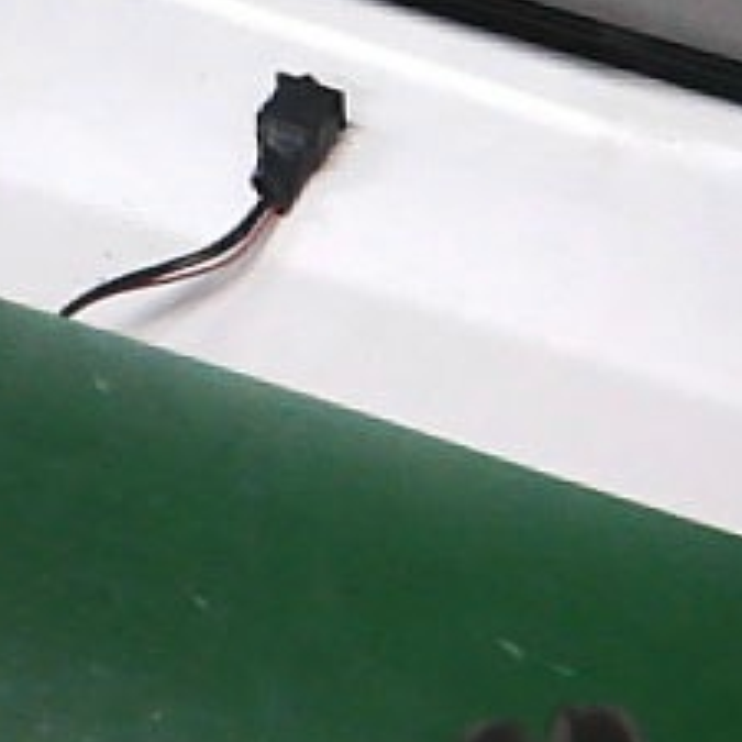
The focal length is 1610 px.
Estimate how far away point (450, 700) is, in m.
0.309
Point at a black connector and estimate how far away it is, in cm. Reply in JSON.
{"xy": [305, 113], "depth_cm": 45.4}
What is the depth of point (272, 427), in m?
0.336
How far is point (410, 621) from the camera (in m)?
0.316
